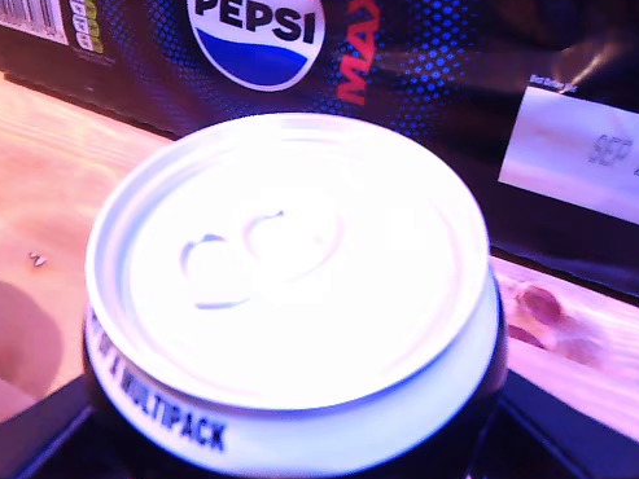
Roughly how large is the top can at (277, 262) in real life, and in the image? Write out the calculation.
Real size: about 5.3 cm
Endpoints: (87, 262), (487, 262)
Size in pixels = 487 - 87 = 400 px
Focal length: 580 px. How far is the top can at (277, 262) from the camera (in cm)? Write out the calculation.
Depth = focal length * real size / size in pixels = 580 * 5.3 / 400 = 7.7 cm
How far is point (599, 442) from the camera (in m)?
0.086
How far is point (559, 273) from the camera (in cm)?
21.9
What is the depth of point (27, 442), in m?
0.086
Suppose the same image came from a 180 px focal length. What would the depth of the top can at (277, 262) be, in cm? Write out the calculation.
Depth = focal length * real size / size in pixels = 180 * 5.3 / 400 = 2.4 cm
